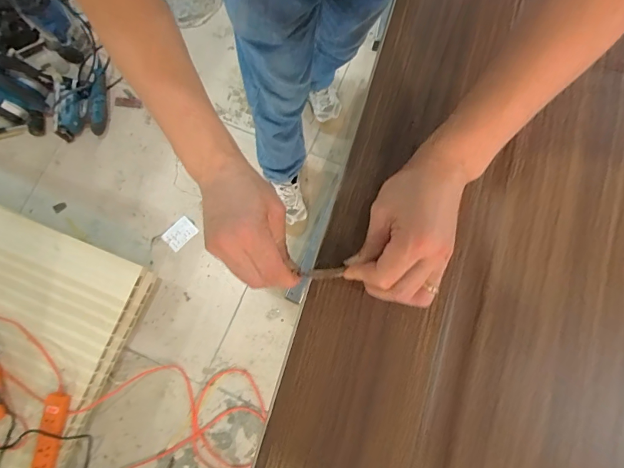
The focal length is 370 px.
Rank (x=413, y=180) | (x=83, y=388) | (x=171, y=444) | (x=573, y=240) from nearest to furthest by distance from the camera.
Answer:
(x=413, y=180) < (x=573, y=240) < (x=83, y=388) < (x=171, y=444)

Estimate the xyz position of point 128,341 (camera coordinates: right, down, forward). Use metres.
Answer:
(-0.545, 0.318, 1.049)

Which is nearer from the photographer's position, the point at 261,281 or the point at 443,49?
the point at 261,281

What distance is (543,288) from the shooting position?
379 mm

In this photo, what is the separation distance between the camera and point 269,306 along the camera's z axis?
1153 millimetres

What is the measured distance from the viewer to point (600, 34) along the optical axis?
0.950 feet

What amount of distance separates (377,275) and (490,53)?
28.9cm

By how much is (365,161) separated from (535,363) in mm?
244

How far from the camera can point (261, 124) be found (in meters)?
0.863

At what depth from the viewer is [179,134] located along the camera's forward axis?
34.1cm

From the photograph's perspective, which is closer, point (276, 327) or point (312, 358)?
point (312, 358)

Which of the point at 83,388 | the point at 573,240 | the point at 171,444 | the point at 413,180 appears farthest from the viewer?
the point at 171,444

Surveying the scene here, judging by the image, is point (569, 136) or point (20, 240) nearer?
point (569, 136)

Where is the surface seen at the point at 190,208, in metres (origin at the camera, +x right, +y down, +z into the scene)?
(-0.409, -0.085, 1.205)

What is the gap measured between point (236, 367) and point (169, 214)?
535 millimetres

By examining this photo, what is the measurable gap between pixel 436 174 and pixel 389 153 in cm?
7.6

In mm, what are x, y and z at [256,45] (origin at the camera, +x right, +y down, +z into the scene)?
(-98, -323, 632)

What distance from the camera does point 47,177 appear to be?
1159 millimetres

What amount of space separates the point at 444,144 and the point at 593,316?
215 millimetres

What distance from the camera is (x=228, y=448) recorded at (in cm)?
103.5

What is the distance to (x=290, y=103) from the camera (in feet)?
2.585

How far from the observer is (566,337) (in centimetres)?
36.9
